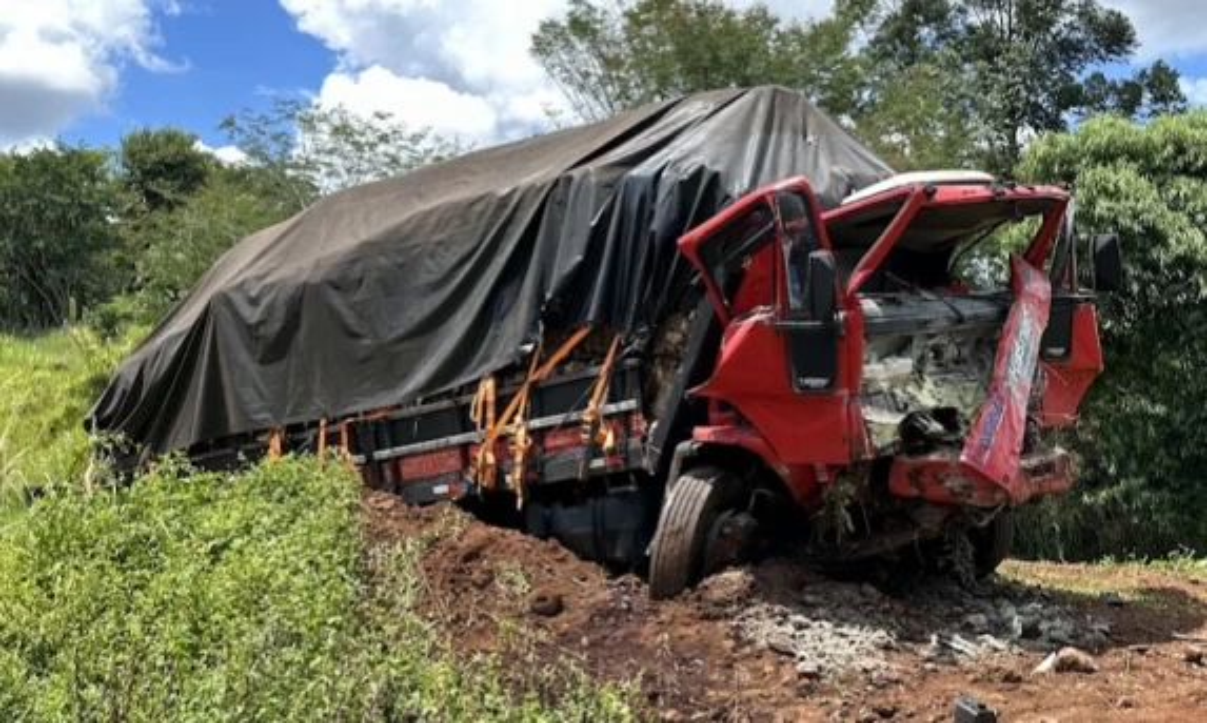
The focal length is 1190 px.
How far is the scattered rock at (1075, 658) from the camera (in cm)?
547.3
